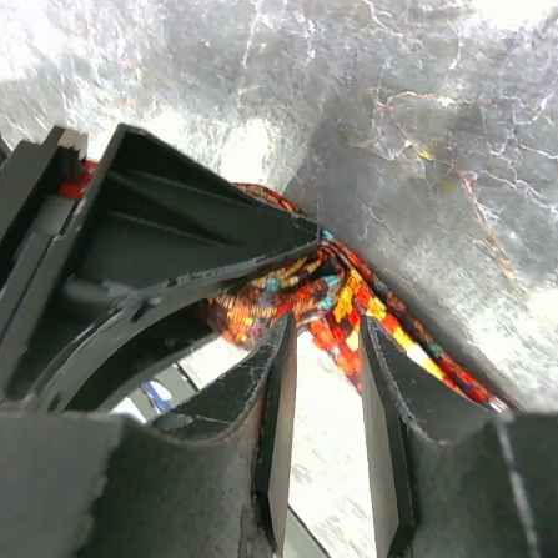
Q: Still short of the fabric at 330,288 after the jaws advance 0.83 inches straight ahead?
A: yes
